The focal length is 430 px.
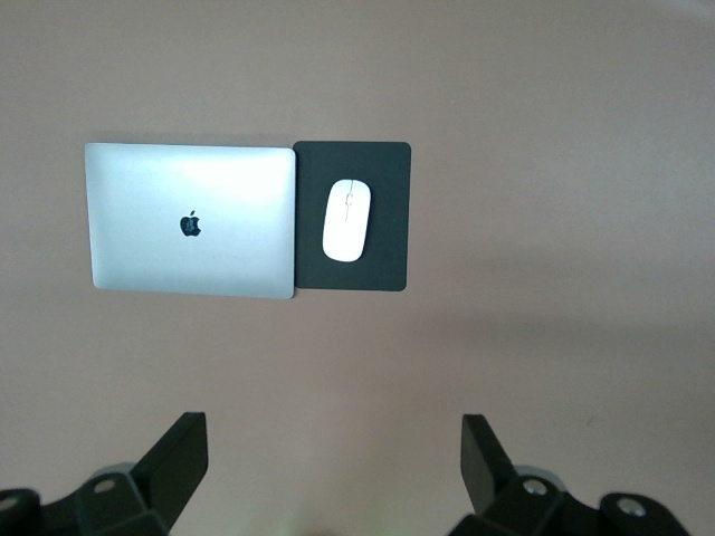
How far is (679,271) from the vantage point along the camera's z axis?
600 millimetres

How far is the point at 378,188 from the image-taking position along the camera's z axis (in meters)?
0.601

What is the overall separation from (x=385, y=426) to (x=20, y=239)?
2.013 feet

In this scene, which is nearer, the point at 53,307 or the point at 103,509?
the point at 103,509

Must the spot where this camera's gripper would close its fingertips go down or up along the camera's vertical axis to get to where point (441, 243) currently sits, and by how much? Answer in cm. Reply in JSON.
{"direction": "up", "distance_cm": 10.3}

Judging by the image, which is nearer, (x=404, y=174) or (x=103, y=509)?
(x=103, y=509)

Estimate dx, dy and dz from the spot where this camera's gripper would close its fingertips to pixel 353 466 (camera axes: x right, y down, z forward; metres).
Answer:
(-0.001, 0.239, 0.507)

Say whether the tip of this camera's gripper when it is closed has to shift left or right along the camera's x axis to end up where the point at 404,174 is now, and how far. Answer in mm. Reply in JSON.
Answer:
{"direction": "right", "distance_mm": 71}

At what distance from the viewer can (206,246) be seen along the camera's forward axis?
0.620 meters

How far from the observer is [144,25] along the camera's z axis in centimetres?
58.1

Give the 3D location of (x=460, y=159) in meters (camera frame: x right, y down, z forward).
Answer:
(0.136, -0.155, 0.590)

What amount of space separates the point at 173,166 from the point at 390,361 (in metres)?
0.416

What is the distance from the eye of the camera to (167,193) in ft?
2.004

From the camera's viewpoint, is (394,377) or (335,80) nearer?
(335,80)

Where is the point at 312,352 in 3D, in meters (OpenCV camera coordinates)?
(-0.072, 0.118, 0.645)

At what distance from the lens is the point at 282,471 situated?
2.227ft

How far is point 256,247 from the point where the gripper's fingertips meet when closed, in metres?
0.482

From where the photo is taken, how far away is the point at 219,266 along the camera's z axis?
0.625 m

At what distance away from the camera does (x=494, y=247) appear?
0.607 metres

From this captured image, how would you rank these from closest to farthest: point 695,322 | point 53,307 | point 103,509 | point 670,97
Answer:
point 103,509
point 670,97
point 695,322
point 53,307

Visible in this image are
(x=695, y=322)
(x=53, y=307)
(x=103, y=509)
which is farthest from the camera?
(x=53, y=307)

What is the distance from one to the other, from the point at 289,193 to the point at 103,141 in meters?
0.278

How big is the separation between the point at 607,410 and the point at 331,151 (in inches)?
21.73

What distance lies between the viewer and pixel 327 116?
0.589 m

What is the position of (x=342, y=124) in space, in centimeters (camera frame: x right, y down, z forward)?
(-2.5, -20.2, 59.0)

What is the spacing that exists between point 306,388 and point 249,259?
211 mm

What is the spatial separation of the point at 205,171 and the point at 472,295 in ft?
1.361
